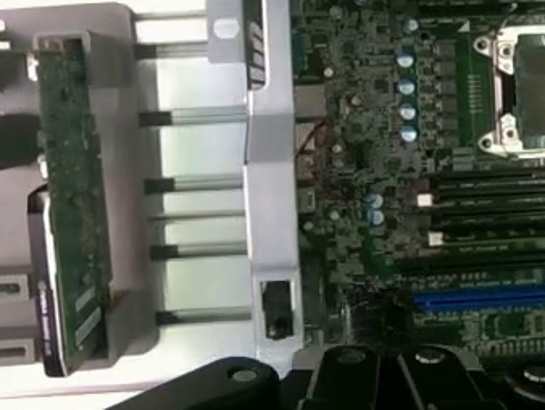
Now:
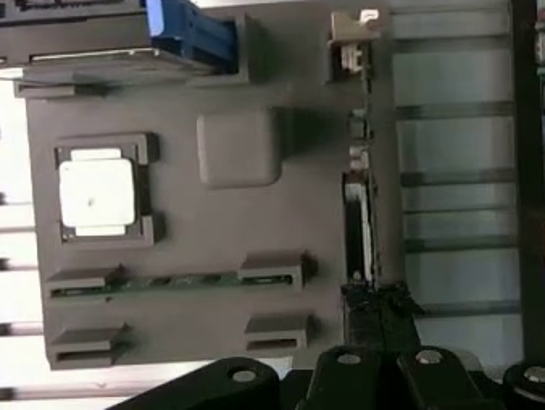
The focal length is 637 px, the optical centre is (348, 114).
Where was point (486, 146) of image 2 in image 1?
[232, 150]
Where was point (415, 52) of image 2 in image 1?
[163, 57]
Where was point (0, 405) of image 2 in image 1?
out of view
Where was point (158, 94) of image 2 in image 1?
out of view
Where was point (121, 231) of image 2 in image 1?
out of view
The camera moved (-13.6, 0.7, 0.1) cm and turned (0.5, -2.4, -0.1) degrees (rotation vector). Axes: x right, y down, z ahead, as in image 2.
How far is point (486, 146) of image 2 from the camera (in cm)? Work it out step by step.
Same point in image 1: (232, 150)
Lens distortion: small
Without the rotation = (232, 150) rotated by (-0.5, 2.4, 0.1) degrees = (259, 155)
Disparity in x = 259 - 486 = -227 px
Pixels from centre = 259 - 348 = -89 px
Depth = (focal length · move right - pixels from centre · move ahead) / disparity = (637 · (-13.6) - (-89) · 0.1) / (-227) = (-8663.2 - (-8.9)) / (-227) = -8654.3 / (-227) = 38.1 cm
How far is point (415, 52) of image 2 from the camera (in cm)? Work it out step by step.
Same point in image 1: (163, 57)
Lens distortion: small
Without the rotation = (163, 57) rotated by (-0.5, 2.4, 0.1) degrees = (192, 63)
Disparity in x = 192 - 415 = -223 px
Pixels from centre = 192 - 348 = -156 px
Depth = (focal length · move right - pixels from centre · move ahead) / disparity = (637 · (-13.6) - (-156) · 0.1) / (-223) = (-8663.2 - (-15.6)) / (-223) = -8647.6 / (-223) = 38.8 cm
